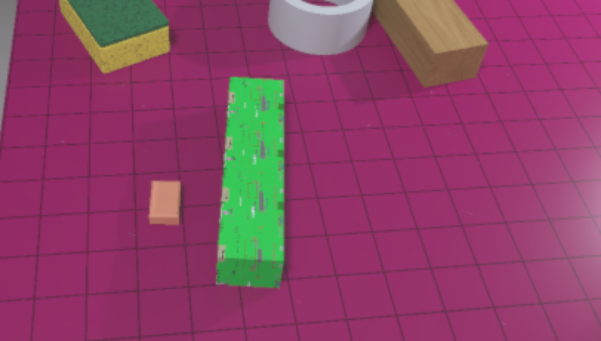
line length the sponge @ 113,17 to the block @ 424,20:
28 cm
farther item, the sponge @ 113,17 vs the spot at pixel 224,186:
The sponge @ 113,17
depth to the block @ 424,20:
69 cm
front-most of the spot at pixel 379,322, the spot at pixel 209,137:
The spot at pixel 379,322
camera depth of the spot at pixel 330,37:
69 cm
